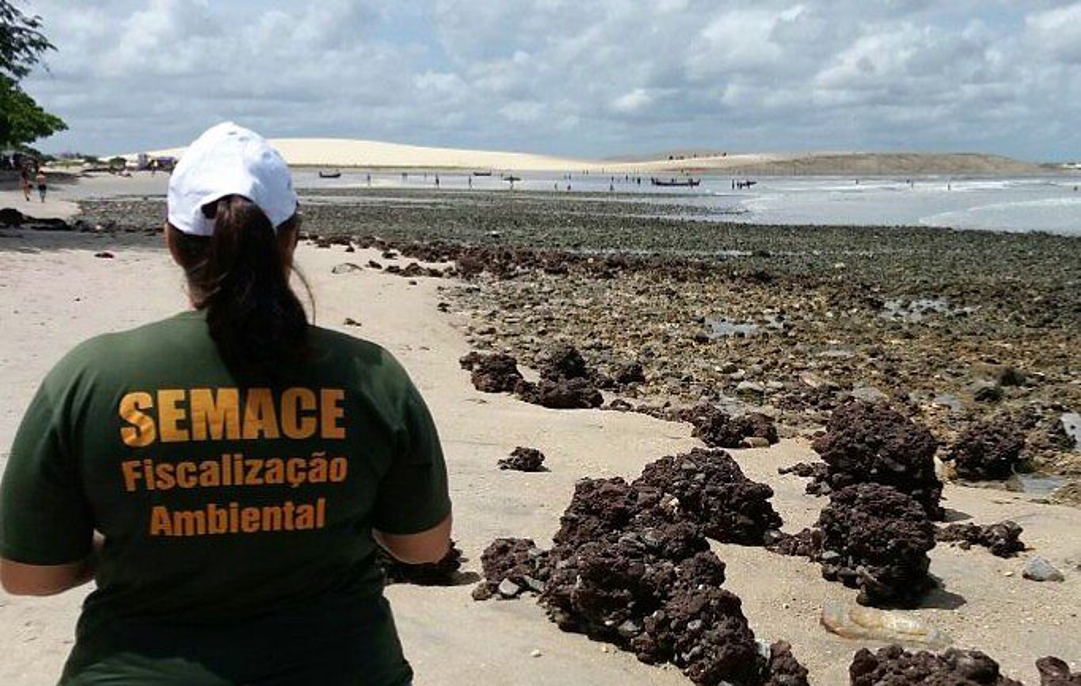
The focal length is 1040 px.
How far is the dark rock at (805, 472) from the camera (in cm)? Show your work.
Edge pixels: (779, 468), (826, 475)
Real size: about 35.5 cm
Size in the image = sqrt((826 - 779)^2 + (475 - 468)^2) = 48 px
Distance = focal length * real size / size in the image = 1040 * 35.5 / 48 = 769.2 cm
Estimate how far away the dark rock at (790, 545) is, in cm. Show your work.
Edge pixels: (769, 535), (819, 547)
Real size: about 29.3 cm
Size in the image = sqrt((819 - 769)^2 + (547 - 535)^2) = 51 px
Distance = focal length * real size / size in the image = 1040 * 29.3 / 51 = 597.5 cm
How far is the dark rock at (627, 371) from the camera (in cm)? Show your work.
Edge pixels: (613, 375), (645, 375)
Real size: about 35.2 cm
Size in the image = 645 - 613 = 32 px
Distance = focal length * real size / size in the image = 1040 * 35.2 / 32 = 1144.0 cm
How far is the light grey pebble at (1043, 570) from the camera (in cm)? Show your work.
Edge pixels: (1022, 568), (1064, 577)
Real size: about 23.4 cm
Size in the image = sqrt((1064 - 1022)^2 + (577 - 568)^2) = 43 px
Distance = focal length * real size / size in the image = 1040 * 23.4 / 43 = 566.0 cm
